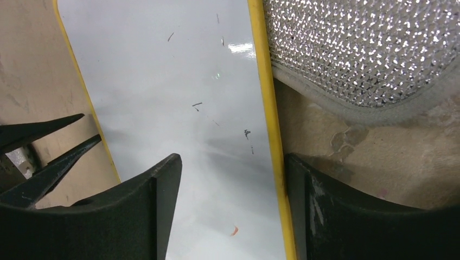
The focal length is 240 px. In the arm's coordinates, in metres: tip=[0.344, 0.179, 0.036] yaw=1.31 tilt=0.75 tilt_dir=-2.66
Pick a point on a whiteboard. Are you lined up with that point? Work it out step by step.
Whiteboard: at (179, 81)
Going straight down, the gripper lands at: (245, 164)
Offset right in the picture ~ -0.052 m
Offset up in the picture ~ 0.054 m
Picture right, in the arm's axes = (cos(yaw), sin(yaw)) = (cos(1.31), sin(1.31)) = (0.258, 0.966)
Picture up, in the arm's axes = (-sin(yaw), cos(yaw)) = (-0.966, 0.258)
Move = offset right * picture right + offset up * picture up = -0.052 * (0.258, 0.966) + 0.054 * (-0.966, 0.258) = (-0.066, -0.036) m
Target = tip + move = (0.344, 0.179) + (-0.066, -0.036) = (0.278, 0.143) m
Distance to move = sqrt((-0.066)**2 + (-0.036)**2) = 0.075 m
Lined up (within 0.02 m)? 0.075 >= 0.02, so no
